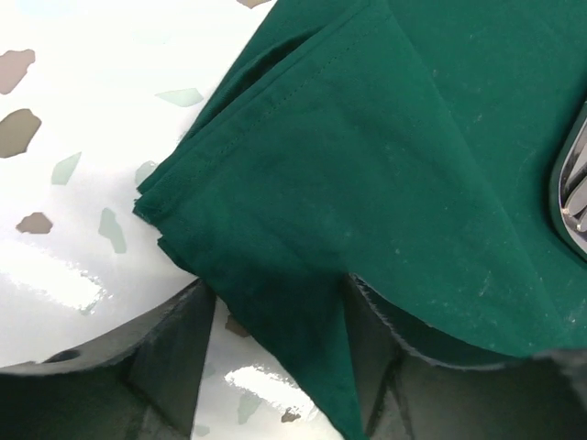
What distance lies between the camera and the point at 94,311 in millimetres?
138

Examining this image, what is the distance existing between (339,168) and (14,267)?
0.129 metres

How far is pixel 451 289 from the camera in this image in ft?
0.525

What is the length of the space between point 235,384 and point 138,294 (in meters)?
0.057

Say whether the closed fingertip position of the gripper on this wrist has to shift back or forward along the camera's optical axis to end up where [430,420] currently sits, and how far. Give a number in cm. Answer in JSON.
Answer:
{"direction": "back", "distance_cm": 9.0}

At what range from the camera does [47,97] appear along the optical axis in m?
0.133

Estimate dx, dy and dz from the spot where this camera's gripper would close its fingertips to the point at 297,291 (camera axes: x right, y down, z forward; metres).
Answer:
(0.007, 0.005, 0.002)

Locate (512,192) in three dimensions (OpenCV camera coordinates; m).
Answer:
(0.118, -0.017, 0.197)

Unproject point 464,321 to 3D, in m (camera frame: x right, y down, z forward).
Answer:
(0.075, 0.045, 0.162)

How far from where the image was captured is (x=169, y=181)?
0.131 meters

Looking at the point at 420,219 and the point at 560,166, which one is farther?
the point at 560,166

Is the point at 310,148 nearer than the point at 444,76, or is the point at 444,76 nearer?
the point at 310,148

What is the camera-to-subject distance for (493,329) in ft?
0.539

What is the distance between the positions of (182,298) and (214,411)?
0.068 metres

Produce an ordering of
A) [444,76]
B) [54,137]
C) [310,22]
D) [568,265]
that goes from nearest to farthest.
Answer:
1. [54,137]
2. [310,22]
3. [444,76]
4. [568,265]

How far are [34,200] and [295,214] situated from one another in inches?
3.87

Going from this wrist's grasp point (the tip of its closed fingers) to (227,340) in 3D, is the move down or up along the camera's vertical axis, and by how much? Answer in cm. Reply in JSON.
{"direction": "down", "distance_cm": 2.6}

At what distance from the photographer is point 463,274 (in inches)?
6.30

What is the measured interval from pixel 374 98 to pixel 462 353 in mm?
104

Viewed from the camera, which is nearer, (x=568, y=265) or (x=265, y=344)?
(x=265, y=344)

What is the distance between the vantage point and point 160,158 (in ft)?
0.476

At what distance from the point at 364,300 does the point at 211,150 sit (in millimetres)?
78

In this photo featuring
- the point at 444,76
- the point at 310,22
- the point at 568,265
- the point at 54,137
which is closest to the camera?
the point at 54,137

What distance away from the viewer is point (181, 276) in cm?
14.8

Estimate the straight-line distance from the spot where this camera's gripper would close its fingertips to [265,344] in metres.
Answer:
0.028

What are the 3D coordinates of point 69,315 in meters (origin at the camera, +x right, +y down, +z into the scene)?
(-0.088, 0.036, 0.135)

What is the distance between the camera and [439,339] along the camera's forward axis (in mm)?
82
